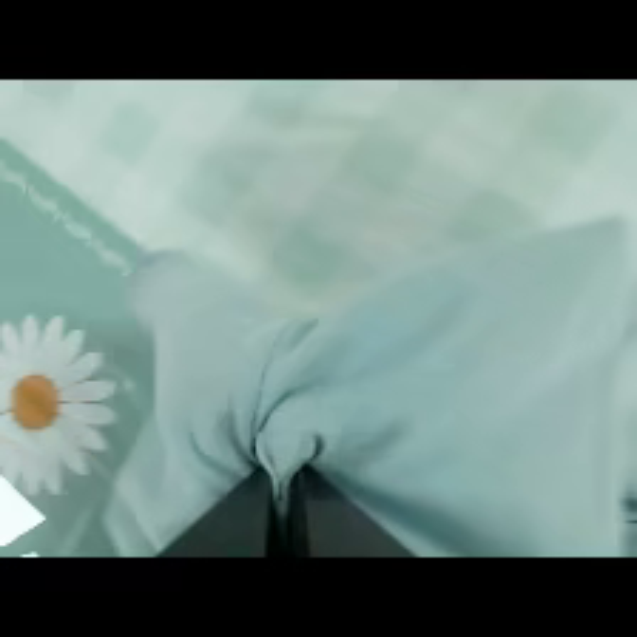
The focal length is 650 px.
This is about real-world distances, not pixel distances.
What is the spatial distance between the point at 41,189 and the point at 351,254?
23.8cm

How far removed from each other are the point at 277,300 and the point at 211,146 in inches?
4.65

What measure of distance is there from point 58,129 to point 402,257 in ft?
0.902

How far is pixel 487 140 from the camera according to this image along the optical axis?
379 millimetres

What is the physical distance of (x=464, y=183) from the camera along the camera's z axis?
37.8cm

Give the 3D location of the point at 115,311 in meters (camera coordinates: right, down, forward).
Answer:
(-0.111, -0.029, 0.447)

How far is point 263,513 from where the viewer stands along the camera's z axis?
15.4 cm

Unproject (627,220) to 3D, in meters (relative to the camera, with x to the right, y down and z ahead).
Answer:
(0.185, -0.070, 0.345)

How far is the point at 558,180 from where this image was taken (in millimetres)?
362

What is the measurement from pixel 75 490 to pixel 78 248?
169 millimetres

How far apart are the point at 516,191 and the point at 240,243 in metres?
0.169

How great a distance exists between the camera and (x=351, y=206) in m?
0.400

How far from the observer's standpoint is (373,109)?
15.95 inches

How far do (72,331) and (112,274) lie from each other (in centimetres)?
4.9

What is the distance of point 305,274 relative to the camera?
15.94 inches

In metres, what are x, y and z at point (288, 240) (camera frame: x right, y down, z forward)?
(0.008, -0.072, 0.411)

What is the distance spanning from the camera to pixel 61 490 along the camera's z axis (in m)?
0.451

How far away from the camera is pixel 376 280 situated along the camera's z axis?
0.389 meters
